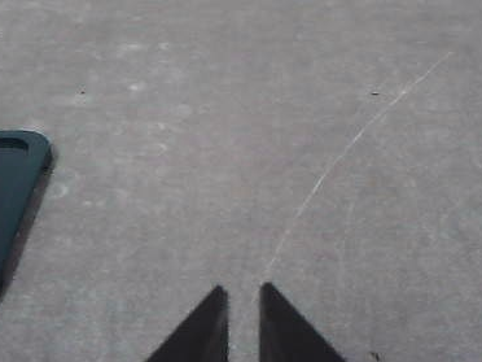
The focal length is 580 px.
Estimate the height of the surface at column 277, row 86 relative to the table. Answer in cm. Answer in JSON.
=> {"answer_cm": 0.0}
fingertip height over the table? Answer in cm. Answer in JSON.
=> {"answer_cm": 11.6}
